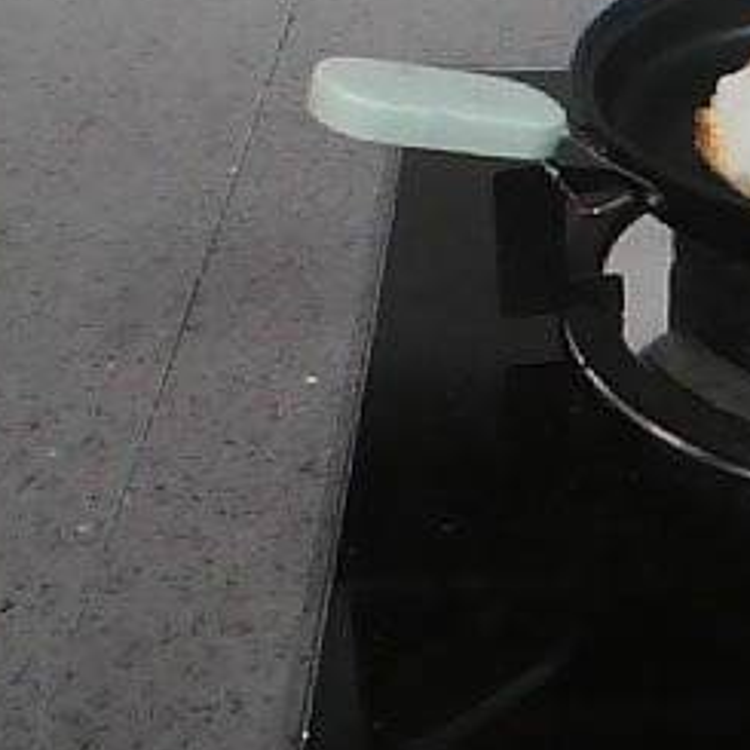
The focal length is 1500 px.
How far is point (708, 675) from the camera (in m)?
0.346
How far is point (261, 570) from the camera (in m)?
0.383
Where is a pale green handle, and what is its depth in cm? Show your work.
Pixel: (439, 108)
Edge pixels: (311, 93), (566, 125)
Size in the image = √((566 - 311)² + (125 - 93)²) = 257 px
Physical size ≈ 6.2 cm
Depth = focal length · physical size / size in the image = 1500 · 6.2 / 257 = 36.2 cm
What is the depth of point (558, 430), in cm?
42.3
